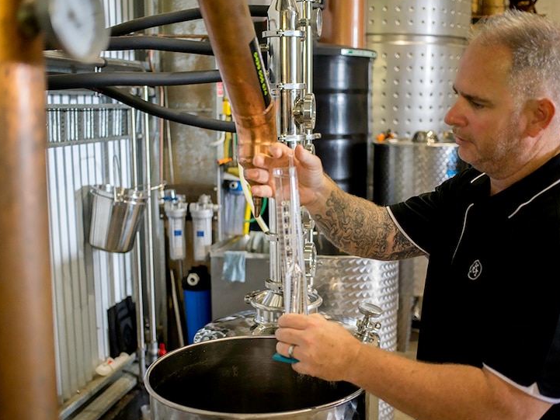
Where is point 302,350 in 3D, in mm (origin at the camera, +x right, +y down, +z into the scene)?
(38, 238, 1062)

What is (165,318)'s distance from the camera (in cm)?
341

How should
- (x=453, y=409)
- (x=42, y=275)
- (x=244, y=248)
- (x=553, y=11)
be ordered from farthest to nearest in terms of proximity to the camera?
(x=553, y=11)
(x=244, y=248)
(x=453, y=409)
(x=42, y=275)

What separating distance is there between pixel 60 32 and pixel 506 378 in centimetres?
100

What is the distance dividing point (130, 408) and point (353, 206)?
1877mm

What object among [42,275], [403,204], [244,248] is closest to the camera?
[42,275]

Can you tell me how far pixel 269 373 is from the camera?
1316mm

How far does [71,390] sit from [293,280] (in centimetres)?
197

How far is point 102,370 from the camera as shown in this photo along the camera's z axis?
9.53ft

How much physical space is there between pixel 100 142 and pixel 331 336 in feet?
6.63

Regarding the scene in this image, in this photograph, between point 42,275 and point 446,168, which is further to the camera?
point 446,168

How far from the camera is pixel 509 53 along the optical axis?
129 centimetres

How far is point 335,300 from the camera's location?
110 inches

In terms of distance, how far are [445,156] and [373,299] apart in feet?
3.27

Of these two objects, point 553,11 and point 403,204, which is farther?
point 553,11

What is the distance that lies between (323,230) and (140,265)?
1.74 m

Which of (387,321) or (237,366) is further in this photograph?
(387,321)

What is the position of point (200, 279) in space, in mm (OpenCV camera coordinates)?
(-409, 354, 3207)

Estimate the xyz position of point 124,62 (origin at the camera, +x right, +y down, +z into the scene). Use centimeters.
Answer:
(-68, -64, 274)

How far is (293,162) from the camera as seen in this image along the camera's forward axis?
1.39 metres

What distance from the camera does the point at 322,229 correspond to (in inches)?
66.6

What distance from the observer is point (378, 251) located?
67.3 inches

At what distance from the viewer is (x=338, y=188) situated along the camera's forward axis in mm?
1692
